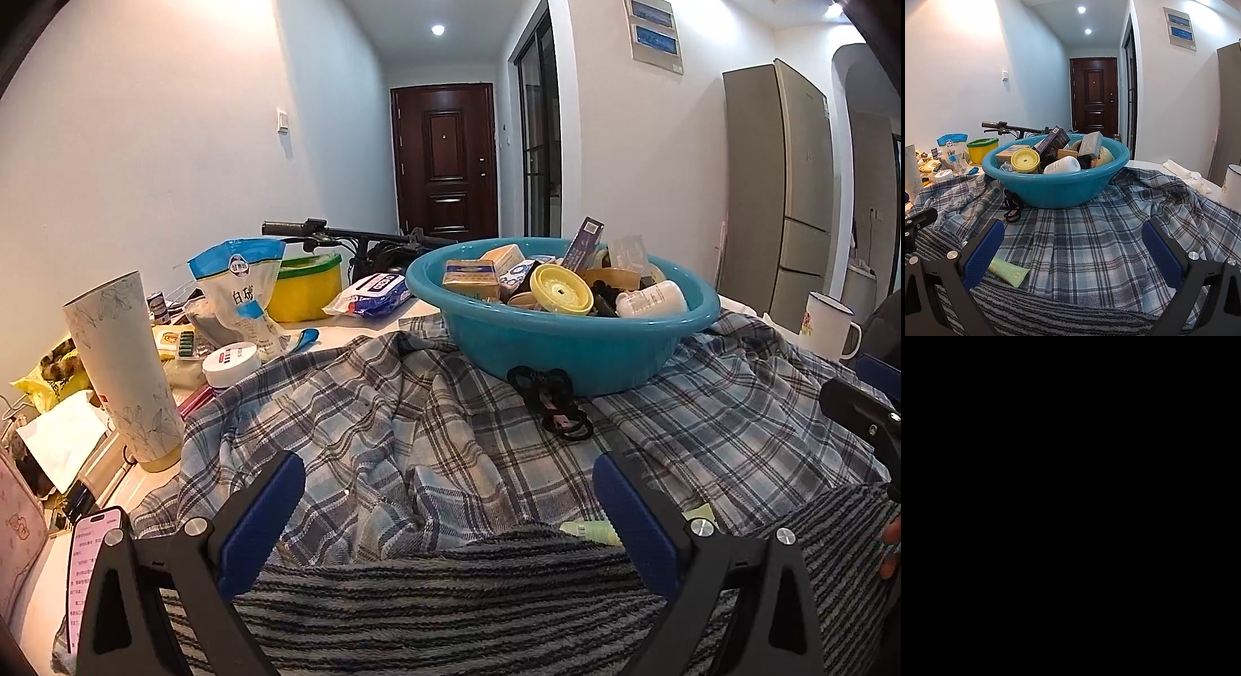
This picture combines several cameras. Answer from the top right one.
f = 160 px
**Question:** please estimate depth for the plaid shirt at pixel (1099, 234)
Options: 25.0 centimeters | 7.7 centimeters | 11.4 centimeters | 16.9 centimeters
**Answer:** 25.0 centimeters

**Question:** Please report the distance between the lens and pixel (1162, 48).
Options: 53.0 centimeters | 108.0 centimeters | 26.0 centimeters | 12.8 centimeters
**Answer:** 108.0 centimeters

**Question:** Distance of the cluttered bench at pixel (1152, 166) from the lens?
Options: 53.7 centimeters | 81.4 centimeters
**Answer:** 53.7 centimeters

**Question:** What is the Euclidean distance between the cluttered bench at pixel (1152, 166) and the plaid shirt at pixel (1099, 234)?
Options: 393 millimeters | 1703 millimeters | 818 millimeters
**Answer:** 393 millimeters

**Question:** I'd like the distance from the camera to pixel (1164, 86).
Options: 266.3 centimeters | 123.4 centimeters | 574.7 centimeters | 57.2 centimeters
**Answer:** 123.4 centimeters

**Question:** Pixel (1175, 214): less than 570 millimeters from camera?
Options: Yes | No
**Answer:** Yes

